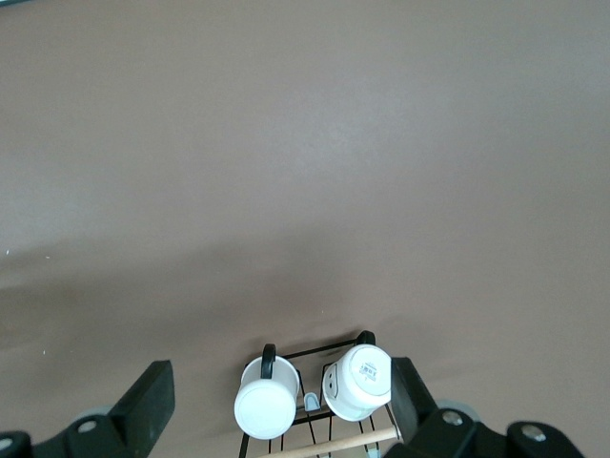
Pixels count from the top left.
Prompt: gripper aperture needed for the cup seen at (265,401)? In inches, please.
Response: 3.2 inches

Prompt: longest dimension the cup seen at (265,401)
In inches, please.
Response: 4.7 inches

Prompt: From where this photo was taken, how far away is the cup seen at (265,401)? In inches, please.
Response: 20.2 inches

